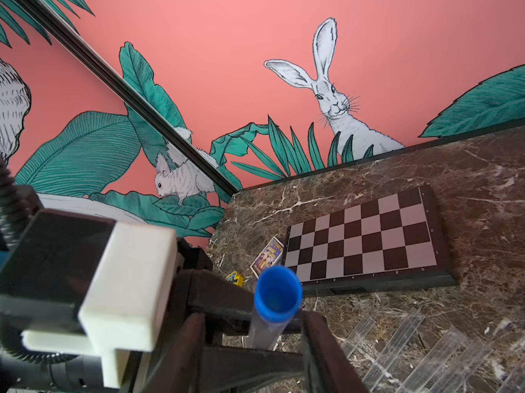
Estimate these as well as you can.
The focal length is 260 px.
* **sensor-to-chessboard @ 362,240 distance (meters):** 0.423
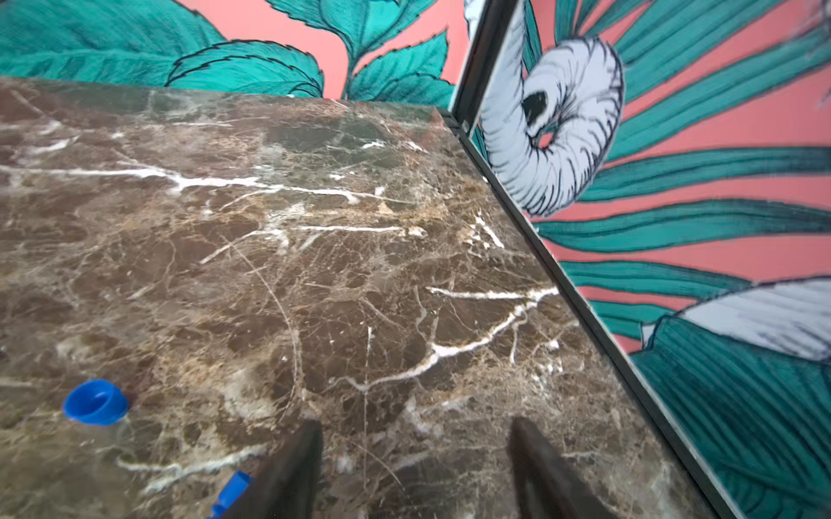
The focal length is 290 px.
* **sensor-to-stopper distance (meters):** 0.131
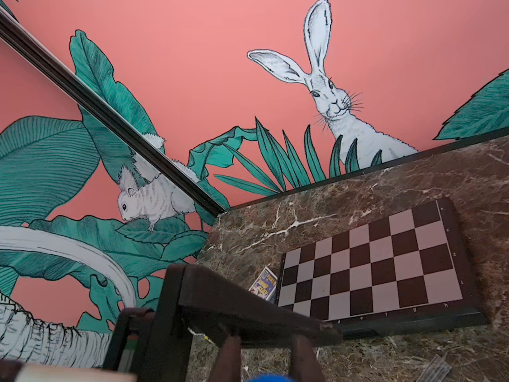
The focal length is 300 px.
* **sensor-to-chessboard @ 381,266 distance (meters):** 0.392
